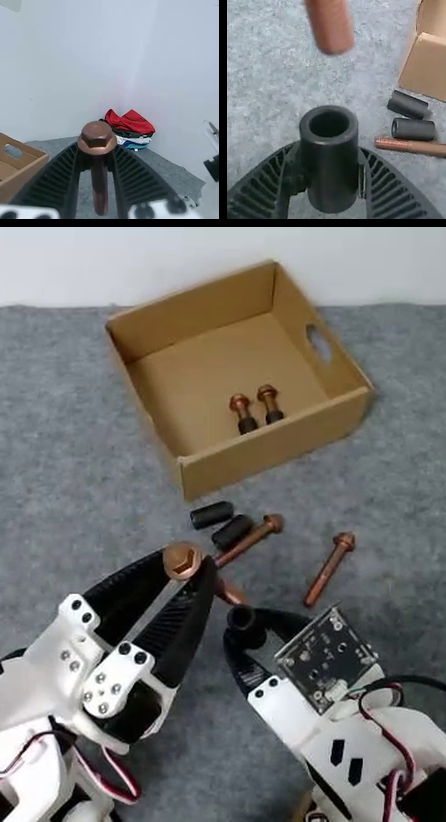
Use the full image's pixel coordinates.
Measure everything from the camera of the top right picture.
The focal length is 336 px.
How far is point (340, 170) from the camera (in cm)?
11.5
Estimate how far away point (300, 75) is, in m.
0.324
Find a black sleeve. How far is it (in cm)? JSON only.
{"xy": [329, 156], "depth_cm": 11.0}
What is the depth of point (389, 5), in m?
0.415
